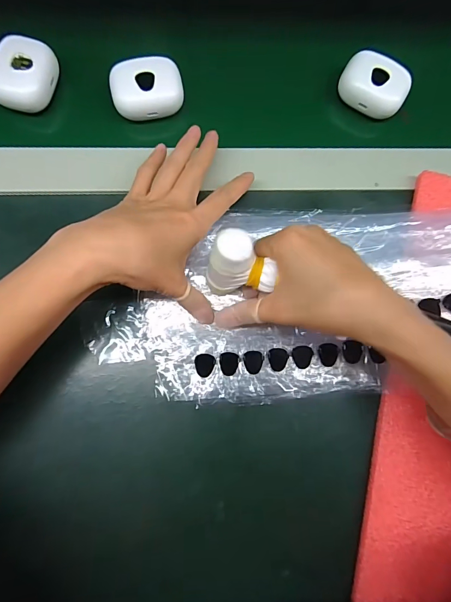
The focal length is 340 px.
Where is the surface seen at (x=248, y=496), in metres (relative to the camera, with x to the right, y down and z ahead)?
(0.017, 0.146, 0.255)

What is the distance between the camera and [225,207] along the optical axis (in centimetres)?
25.1

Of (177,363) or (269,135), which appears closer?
(177,363)

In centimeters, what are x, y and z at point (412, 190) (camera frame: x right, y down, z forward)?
(16.3, -9.6, 29.7)

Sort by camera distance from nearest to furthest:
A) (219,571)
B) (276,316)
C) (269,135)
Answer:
(276,316) → (219,571) → (269,135)

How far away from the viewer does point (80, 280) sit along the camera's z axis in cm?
18.4

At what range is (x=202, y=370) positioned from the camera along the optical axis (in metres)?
0.26

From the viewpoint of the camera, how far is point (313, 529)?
254 mm

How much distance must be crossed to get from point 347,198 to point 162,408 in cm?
23.2

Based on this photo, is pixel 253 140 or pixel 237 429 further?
pixel 253 140

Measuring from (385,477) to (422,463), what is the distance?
0.03 metres

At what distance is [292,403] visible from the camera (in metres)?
0.27

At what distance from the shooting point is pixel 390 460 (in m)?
0.25

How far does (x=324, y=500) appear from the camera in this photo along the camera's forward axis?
0.26 m

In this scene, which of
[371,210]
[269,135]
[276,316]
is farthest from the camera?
[269,135]

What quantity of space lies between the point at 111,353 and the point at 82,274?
0.319 feet

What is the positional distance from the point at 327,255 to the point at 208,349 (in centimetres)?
11.7

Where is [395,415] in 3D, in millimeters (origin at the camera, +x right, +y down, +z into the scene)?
(130, 88, 261)

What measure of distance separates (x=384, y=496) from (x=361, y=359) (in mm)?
100

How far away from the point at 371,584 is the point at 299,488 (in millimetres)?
76

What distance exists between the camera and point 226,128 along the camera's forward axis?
1.03 meters

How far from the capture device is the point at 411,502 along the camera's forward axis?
0.25m

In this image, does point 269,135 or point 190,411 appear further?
point 269,135
